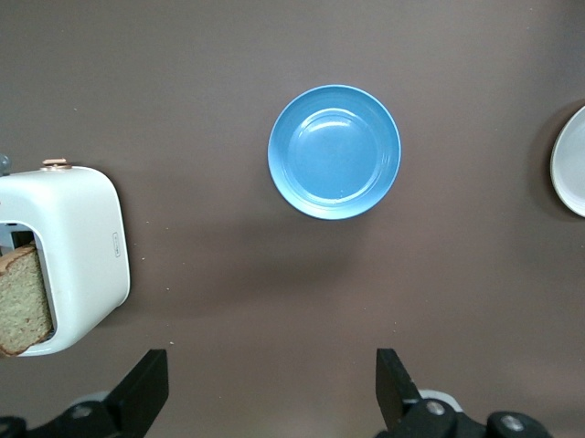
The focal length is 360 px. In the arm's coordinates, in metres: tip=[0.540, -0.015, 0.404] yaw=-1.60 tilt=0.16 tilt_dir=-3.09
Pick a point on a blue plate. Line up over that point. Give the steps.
Blue plate: pixel (334, 145)
Going straight down, the gripper lands at: (285, 199)
Gap right in the picture ≈ 0.077 m
Gap up in the picture ≈ 0.083 m
Picture right, in the arm's axes = (cos(yaw), sin(yaw)) = (cos(-1.60), sin(-1.60)) = (-0.029, -1.000)
Picture up, in the arm's axes = (-sin(yaw), cos(yaw)) = (1.000, -0.029)
Move = gap right * picture right + gap up * picture up = 0.077 * (-0.029, -1.000) + 0.083 * (1.000, -0.029) = (0.081, -0.079) m
New position = tip + move = (0.540, -0.015) + (0.081, -0.079) = (0.621, -0.094) m
Length of the move = sqrt(0.081^2 + (-0.079)^2) = 0.113 m
Lined up before moving (within 0.02 m)? 0.113 >= 0.02, so no
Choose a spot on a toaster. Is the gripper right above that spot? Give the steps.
Toaster: pixel (61, 205)
Going straight down, the gripper lands at: (285, 199)
Gap right in the picture ≈ -0.263 m
Gap up in the picture ≈ 0.024 m
Picture right, in the arm's axes = (cos(yaw), sin(yaw)) = (cos(-1.60), sin(-1.60)) = (-0.029, -1.000)
Picture up, in the arm's axes = (-sin(yaw), cos(yaw)) = (1.000, -0.029)
Move = gap right * picture right + gap up * picture up = -0.263 * (-0.029, -1.000) + 0.024 * (1.000, -0.029) = (0.032, 0.262) m
New position = tip + move = (0.540, -0.015) + (0.032, 0.262) = (0.572, 0.247) m
Length of the move = sqrt(0.032^2 + 0.262^2) = 0.264 m
Lined up (within 0.02 m)? 0.264 >= 0.02, so no
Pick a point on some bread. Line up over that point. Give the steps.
Bread: pixel (25, 315)
Going straight down, the gripper lands at: (285, 199)
Gap right in the picture ≈ -0.295 m
Gap up in the picture ≈ -0.093 m
Picture right, in the arm's axes = (cos(yaw), sin(yaw)) = (cos(-1.60), sin(-1.60)) = (-0.029, -1.000)
Picture up, in the arm's axes = (-sin(yaw), cos(yaw)) = (1.000, -0.029)
Move = gap right * picture right + gap up * picture up = -0.295 * (-0.029, -1.000) + (-0.093) * (1.000, -0.029) = (-0.084, 0.298) m
New position = tip + move = (0.540, -0.015) + (-0.084, 0.298) = (0.456, 0.283) m
Length of the move = sqrt((-0.084)^2 + 0.298^2) = 0.310 m
Lined up before moving (within 0.02 m)? 0.310 >= 0.02, so no
